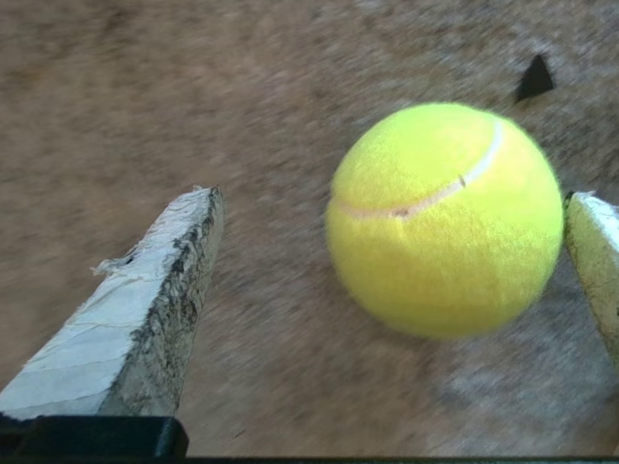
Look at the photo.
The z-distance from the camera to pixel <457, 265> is 112 millimetres.
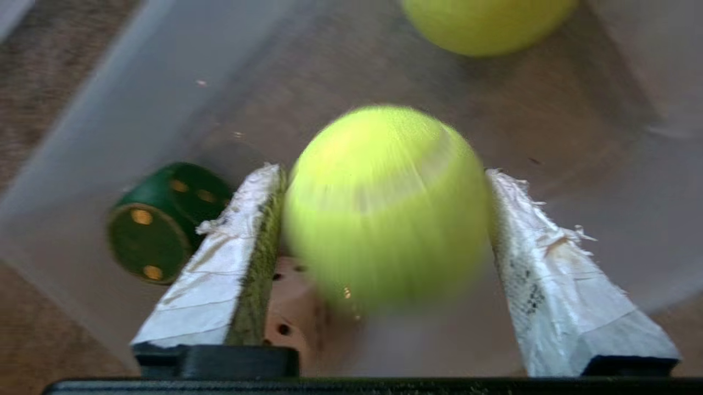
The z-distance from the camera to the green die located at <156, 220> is 173 millimetres.
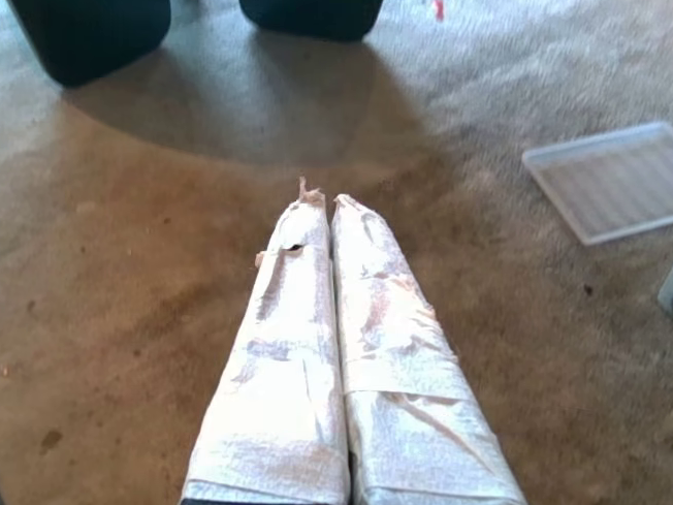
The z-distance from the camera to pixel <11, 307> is 816 millimetres.
